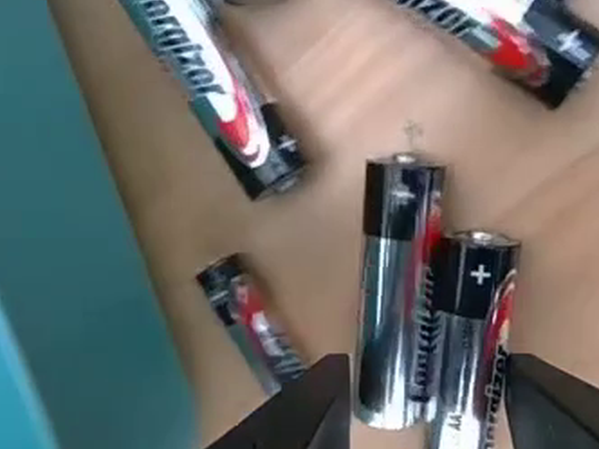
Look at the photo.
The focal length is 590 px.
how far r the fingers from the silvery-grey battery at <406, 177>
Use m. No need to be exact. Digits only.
0.04

